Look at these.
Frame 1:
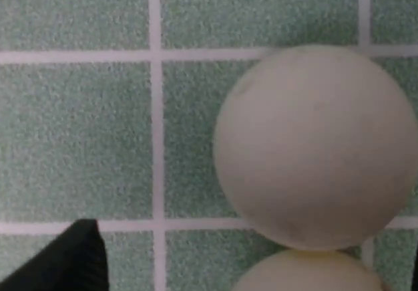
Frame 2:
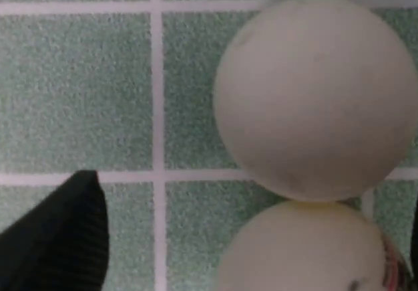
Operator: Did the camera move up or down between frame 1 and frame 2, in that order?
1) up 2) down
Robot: 2
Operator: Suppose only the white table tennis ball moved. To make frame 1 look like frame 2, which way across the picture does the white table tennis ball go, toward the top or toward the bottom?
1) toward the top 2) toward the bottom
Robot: 1
